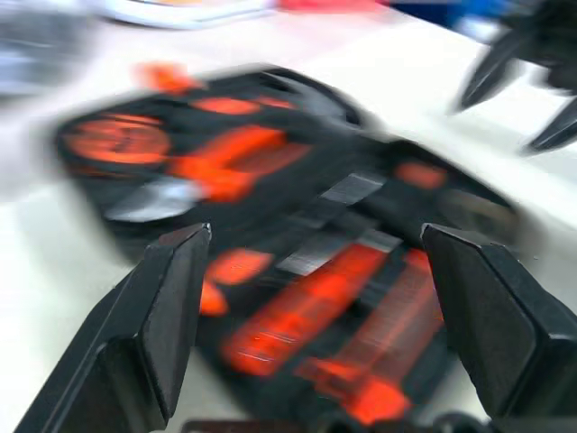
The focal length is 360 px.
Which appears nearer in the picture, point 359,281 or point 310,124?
point 359,281

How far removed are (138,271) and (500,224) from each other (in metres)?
0.271

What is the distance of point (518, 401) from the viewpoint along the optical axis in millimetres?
65

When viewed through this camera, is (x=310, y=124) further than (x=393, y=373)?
Yes

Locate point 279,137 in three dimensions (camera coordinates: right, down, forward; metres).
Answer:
(-0.006, -0.063, 0.283)

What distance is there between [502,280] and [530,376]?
1.7 centimetres

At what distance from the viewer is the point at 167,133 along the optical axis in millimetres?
256

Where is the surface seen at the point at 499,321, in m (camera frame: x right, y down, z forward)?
(0.041, 0.020, 0.069)

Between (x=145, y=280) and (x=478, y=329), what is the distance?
0.070 metres

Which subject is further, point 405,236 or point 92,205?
point 405,236

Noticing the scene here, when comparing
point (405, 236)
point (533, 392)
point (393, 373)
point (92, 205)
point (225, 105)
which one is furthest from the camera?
point (225, 105)

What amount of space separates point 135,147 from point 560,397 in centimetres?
24.3

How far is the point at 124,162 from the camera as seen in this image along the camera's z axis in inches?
8.87

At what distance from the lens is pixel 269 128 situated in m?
0.284

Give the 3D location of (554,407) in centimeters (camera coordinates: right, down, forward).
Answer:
(4.6, 3.3, 6.1)

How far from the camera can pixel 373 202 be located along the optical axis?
0.830 feet

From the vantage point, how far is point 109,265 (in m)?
0.197

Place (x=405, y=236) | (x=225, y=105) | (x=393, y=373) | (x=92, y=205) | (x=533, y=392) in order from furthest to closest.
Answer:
(x=225, y=105)
(x=405, y=236)
(x=92, y=205)
(x=393, y=373)
(x=533, y=392)

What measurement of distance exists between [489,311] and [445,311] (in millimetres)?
20

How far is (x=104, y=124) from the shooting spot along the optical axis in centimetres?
24.5

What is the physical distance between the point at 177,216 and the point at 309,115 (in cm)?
16.3

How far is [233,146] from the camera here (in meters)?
0.260

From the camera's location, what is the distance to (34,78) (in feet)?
0.881
